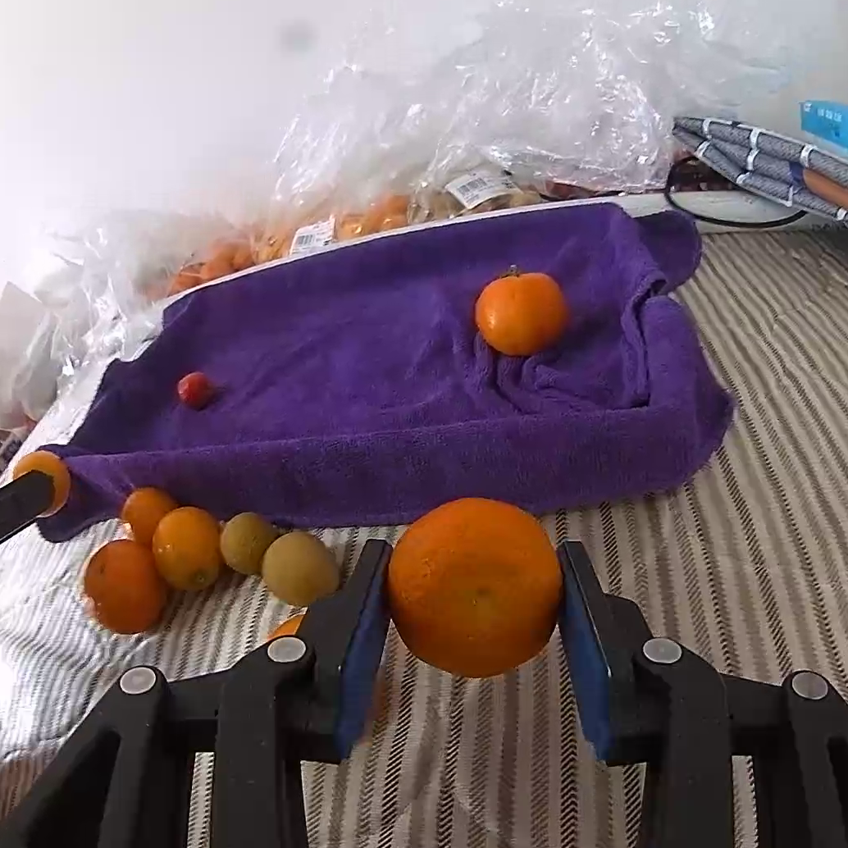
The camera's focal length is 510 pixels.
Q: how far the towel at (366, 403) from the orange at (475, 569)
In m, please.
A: 0.156
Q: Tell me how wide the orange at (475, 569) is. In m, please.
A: 0.037
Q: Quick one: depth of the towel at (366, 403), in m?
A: 0.240
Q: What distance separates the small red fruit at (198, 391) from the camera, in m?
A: 0.277
